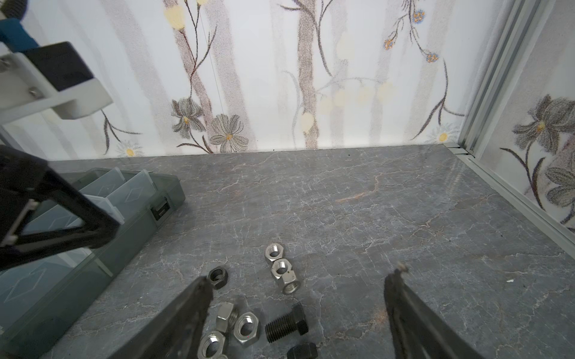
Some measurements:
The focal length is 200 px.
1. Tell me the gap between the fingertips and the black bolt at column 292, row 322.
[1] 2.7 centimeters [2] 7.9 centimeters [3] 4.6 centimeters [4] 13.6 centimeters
4
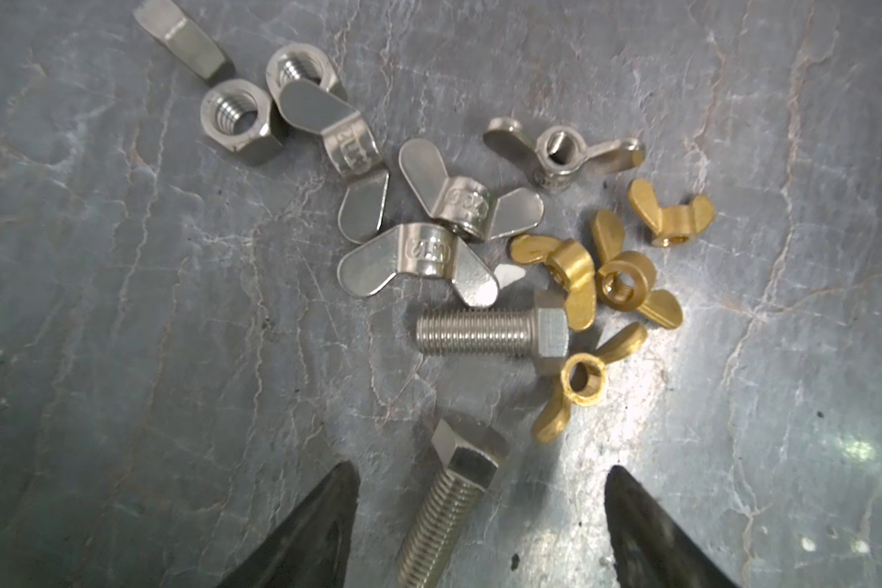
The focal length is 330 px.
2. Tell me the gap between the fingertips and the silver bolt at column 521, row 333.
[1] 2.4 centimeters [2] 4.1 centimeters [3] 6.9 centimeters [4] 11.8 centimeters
2
